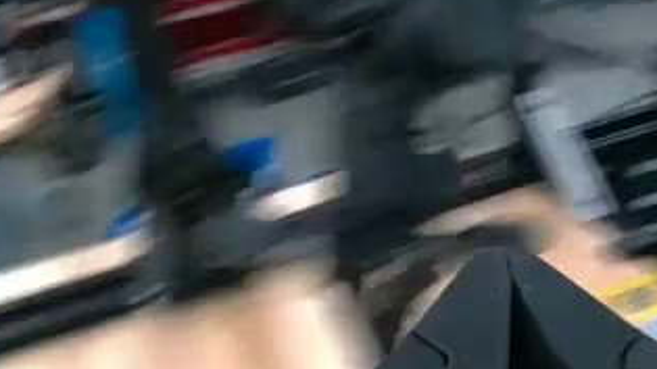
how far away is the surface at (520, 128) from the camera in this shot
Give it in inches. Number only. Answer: 28.4
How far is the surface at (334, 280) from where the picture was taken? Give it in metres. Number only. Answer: 0.383
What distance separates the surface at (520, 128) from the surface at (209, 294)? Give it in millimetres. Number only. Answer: 365
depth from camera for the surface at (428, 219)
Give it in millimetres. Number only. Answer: 377
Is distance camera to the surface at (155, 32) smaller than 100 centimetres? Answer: yep
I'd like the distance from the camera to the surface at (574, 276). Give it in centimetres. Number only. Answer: 56.1
